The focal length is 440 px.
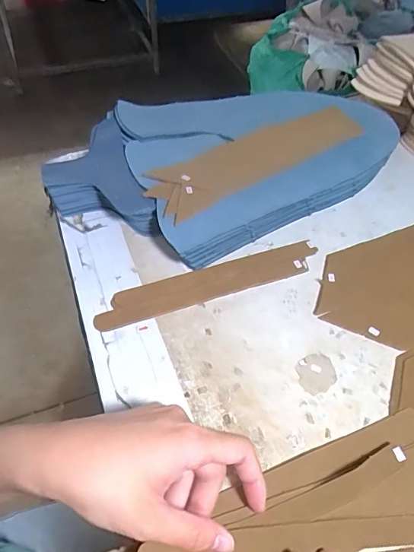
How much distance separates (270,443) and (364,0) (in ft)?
4.638

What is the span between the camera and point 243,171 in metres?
0.430

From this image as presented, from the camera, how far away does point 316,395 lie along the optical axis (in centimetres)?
33.2

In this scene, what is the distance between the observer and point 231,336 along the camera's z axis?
0.361m

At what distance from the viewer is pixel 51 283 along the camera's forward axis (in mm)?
1444

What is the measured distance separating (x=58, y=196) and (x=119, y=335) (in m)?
0.162

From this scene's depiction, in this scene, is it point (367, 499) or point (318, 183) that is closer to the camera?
point (367, 499)

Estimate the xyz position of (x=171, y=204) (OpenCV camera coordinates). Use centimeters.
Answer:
(-3.3, -6.6, 40.2)

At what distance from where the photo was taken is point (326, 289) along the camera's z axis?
39.3cm

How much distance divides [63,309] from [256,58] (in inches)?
36.15

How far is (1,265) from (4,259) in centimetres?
3.3

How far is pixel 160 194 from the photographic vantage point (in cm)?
41.3

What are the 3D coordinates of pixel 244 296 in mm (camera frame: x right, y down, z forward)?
(34, 18, 388)

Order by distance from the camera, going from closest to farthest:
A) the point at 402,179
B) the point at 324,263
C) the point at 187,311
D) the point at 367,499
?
the point at 367,499, the point at 187,311, the point at 324,263, the point at 402,179

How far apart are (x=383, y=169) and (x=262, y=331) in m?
0.265

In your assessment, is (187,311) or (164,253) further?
(164,253)

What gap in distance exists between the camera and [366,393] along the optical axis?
335mm

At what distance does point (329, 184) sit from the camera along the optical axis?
17.08 inches

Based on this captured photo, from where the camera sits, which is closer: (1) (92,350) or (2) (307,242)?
(1) (92,350)

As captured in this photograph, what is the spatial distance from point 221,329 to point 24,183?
5.360 ft

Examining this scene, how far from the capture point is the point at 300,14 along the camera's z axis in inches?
45.00

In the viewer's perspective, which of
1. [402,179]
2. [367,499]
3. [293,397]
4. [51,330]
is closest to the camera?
[367,499]

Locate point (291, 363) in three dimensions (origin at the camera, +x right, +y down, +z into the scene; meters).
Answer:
(0.068, 0.070, 0.348)
